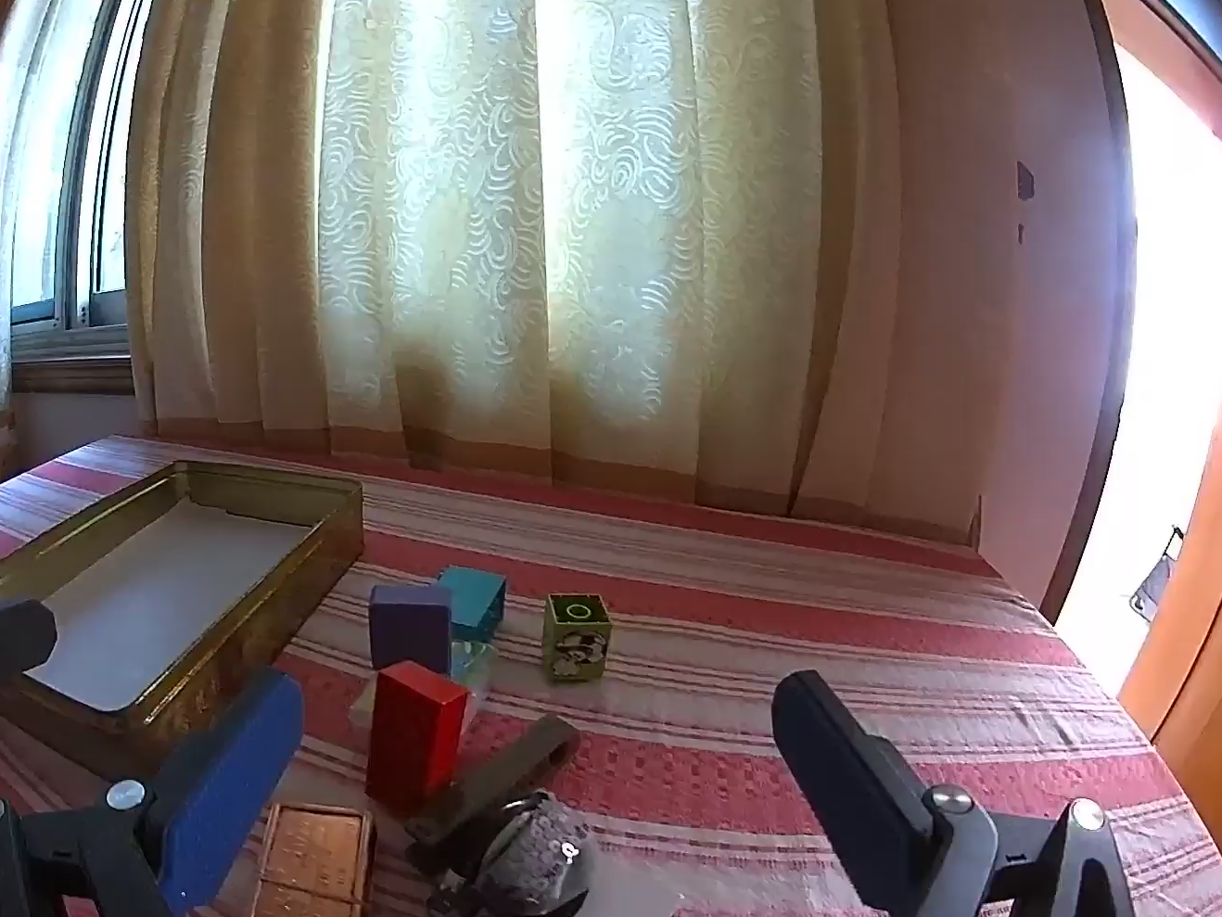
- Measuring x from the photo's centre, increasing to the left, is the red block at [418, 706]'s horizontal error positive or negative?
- Positive
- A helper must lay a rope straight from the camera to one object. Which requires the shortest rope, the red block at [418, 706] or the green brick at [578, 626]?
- The red block
